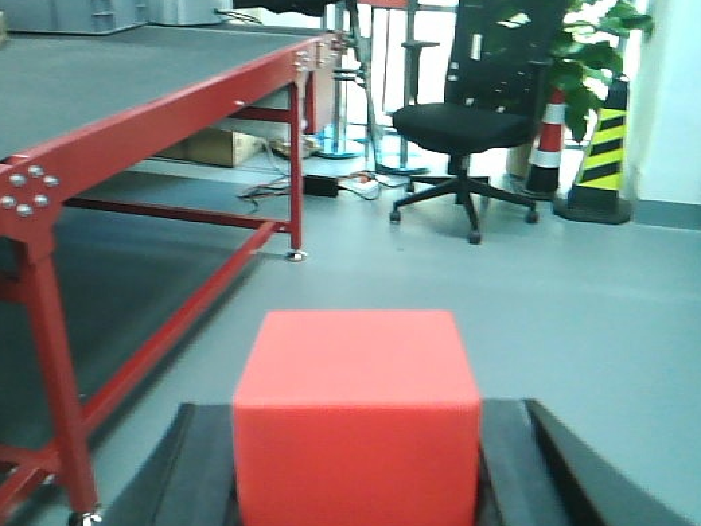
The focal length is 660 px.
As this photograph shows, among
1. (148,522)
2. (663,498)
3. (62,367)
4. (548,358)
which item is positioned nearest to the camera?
(148,522)

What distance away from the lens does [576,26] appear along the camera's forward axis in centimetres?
305.0

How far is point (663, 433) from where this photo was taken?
65.20 inches

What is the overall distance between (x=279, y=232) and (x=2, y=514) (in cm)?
151.5

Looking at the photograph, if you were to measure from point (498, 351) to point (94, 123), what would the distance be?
1289 millimetres

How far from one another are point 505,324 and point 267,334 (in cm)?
209.5

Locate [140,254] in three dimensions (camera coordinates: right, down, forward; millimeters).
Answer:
(-808, -31, 2575)

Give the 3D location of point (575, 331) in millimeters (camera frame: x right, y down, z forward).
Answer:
(705, 215, 2095)

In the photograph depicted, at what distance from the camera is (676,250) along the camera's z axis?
266.8 cm

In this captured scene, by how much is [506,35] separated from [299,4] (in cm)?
97.2

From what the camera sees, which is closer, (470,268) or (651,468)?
(651,468)

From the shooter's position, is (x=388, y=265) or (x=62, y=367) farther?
(x=388, y=265)

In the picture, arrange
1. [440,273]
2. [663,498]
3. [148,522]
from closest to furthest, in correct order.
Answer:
[148,522] < [663,498] < [440,273]

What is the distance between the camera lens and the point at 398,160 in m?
3.662

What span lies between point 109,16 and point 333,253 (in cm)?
117.3

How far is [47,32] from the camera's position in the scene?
2.361 metres

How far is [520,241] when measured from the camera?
274.3 centimetres

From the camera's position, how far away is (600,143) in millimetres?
2923

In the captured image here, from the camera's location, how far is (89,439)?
1.610 m

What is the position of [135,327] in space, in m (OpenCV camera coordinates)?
(-0.678, 0.204, 2.109)

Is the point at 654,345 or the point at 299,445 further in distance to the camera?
the point at 654,345

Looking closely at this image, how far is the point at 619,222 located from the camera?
292.9 centimetres

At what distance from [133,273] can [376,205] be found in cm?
118.5
